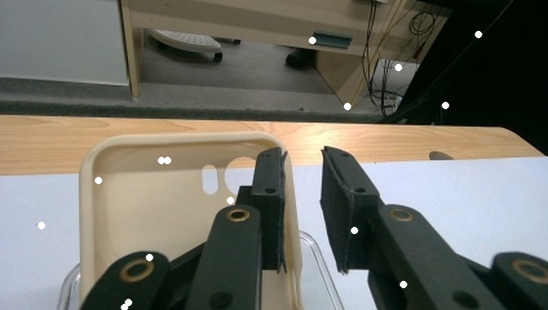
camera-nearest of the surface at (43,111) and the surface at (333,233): surface at (333,233)
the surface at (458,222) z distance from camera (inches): 10.8
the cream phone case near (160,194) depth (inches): 3.6
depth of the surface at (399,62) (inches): 61.6
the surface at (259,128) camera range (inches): 13.4
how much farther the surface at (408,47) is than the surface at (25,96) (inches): 15.0
